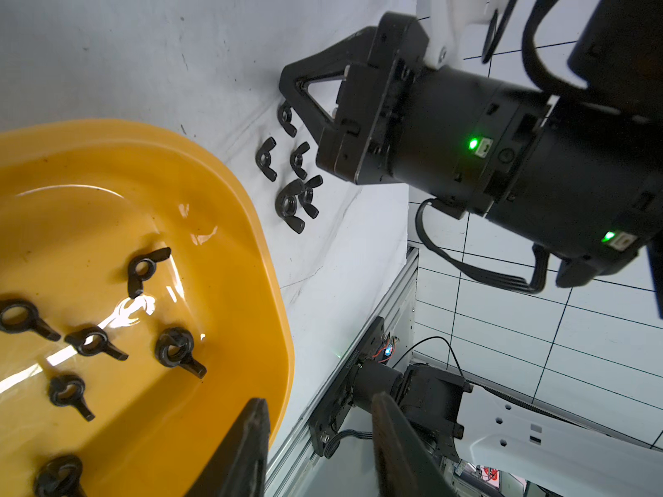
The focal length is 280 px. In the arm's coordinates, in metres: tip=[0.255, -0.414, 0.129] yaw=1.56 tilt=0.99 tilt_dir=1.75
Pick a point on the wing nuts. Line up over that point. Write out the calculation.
Wing nuts: at (15, 316)
Going straight down, the gripper lands at: (153, 317)
Gap right in the image ≈ -0.047 m
Gap up in the image ≈ 0.023 m
Image right, in the arm's axes = (cos(yaw), sin(yaw)) = (cos(1.56), sin(1.56)) = (0.011, 1.000)
Image up, in the arm's axes = (-sin(yaw), cos(yaw)) = (-1.000, 0.011)
Move = gap right × image right + gap up × image up = -0.047 × (0.011, 1.000) + 0.023 × (-1.000, 0.011) = (-0.024, -0.047) m
Goal = tip + move = (0.255, -0.414) + (-0.024, -0.047) = (0.231, -0.461) m
Length of the move = √((-0.024)² + (-0.047)²) = 0.053 m
Lined up before moving (within 0.02 m)? 0.053 ≥ 0.02, so no
